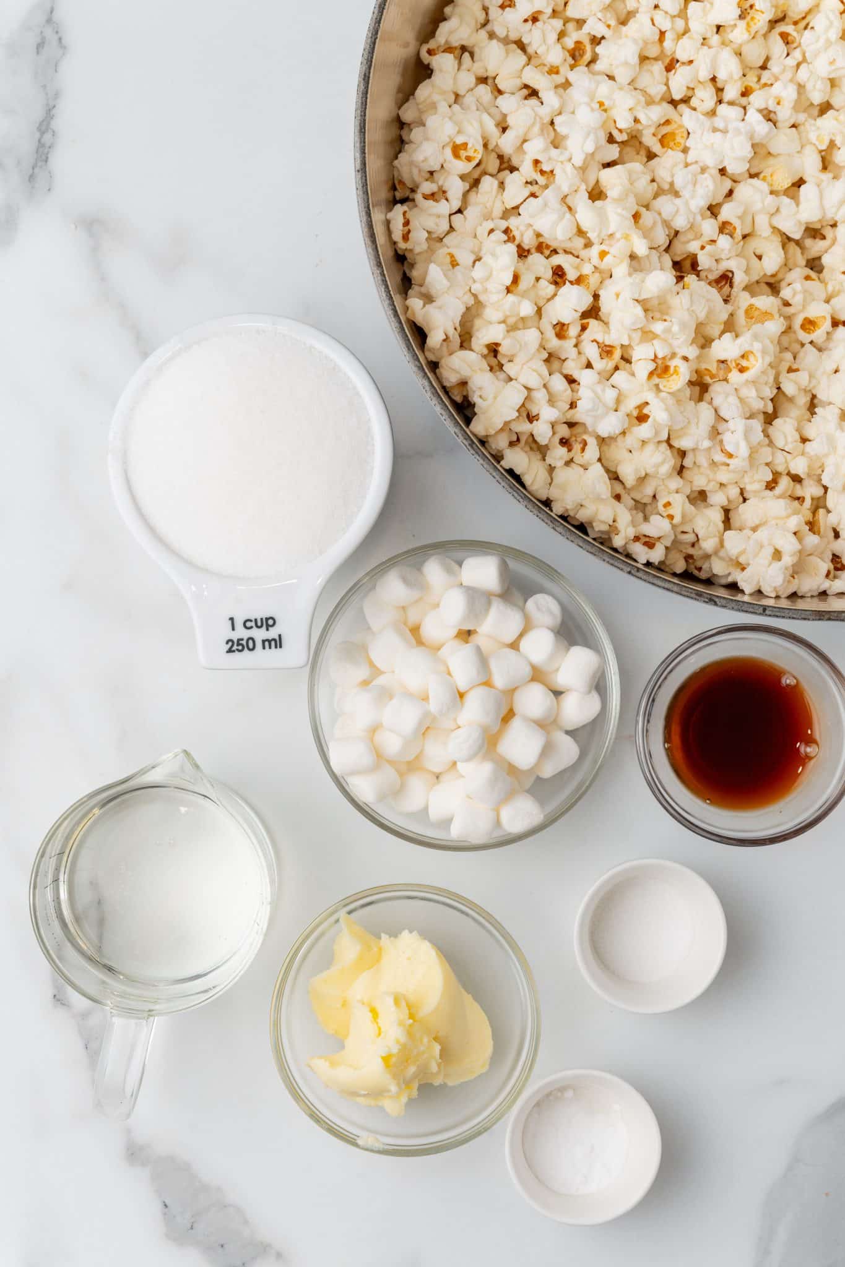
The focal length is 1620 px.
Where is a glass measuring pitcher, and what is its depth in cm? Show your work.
Pixel: (151, 904)
Edge pixels: (100, 1106), (189, 754)
Apparent span = sqrt((189 - 100)^2 + (1106 - 754)^2) = 363 px
Actual span: about 12.0 cm
Depth = focal length * actual span / apparent span = 1620 * 12.0 / 363 = 53.6 cm
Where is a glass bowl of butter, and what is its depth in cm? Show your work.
Pixel: (404, 1021)
Edge pixels: (397, 884), (415, 1155)
Apparent span = sqrt((415 - 397)^2 + (1155 - 884)^2) = 272 px
Actual span: about 9.0 cm
Depth = focal length * actual span / apparent span = 1620 * 9.0 / 272 = 53.6 cm
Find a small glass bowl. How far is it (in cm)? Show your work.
Pixel: (571, 630)
Edge pixels: (308, 675), (617, 706)
Apparent span = sqrt((617 - 308)^2 + (706 - 675)^2) = 311 px
Actual span: about 10.2 cm
Depth = focal length * actual span / apparent span = 1620 * 10.2 / 311 = 53.1 cm
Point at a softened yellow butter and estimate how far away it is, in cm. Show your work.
Pixel: (395, 1019)
Edge pixels: (335, 943), (451, 1085)
Apparent span = sqrt((451 - 335)^2 + (1085 - 943)^2) = 183 px
Actual span: about 5.8 cm
Depth = focal length * actual span / apparent span = 1620 * 5.8 / 183 = 51.3 cm
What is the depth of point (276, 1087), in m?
0.550
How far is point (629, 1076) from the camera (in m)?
0.545
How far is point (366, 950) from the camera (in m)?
0.524
